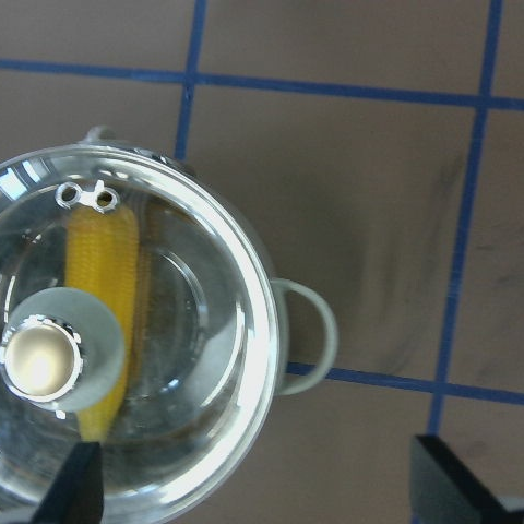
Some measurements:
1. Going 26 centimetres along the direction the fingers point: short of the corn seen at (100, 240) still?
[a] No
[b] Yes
a
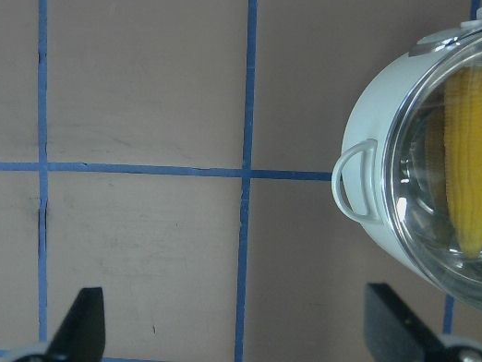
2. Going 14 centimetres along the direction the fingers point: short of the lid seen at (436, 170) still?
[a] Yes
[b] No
a
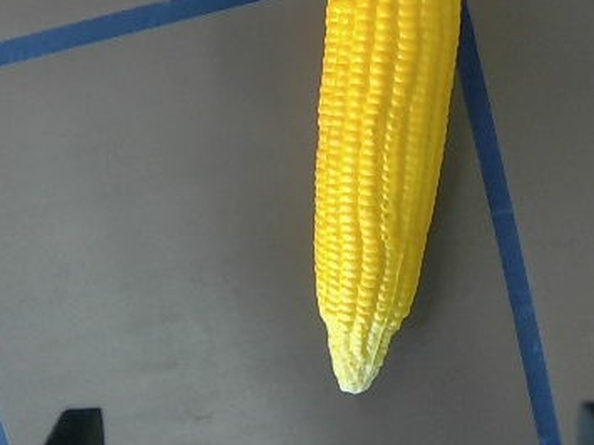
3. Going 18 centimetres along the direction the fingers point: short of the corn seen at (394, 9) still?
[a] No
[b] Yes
a
